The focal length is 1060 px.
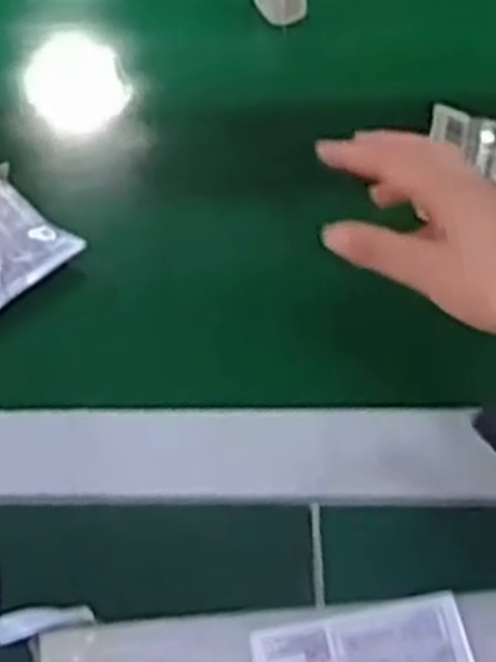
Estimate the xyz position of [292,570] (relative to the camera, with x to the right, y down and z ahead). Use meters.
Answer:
(0.022, 0.119, 0.540)

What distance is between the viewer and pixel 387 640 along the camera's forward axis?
1.655 feet

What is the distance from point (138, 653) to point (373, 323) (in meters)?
0.260

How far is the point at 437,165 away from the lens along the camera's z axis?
51.3 centimetres

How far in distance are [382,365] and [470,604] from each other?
172 millimetres

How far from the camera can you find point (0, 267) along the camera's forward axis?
0.618m

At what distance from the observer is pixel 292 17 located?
75.6 centimetres

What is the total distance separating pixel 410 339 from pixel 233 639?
221 mm

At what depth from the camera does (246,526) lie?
1.812 feet

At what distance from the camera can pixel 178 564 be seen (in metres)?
0.559

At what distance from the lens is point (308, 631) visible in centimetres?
50.8

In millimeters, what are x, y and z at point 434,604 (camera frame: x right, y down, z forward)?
(86, 127, 509)

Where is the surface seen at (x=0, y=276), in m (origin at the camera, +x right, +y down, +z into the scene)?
(-0.146, -0.032, 0.617)

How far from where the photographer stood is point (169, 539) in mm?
561

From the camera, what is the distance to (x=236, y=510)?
555 millimetres
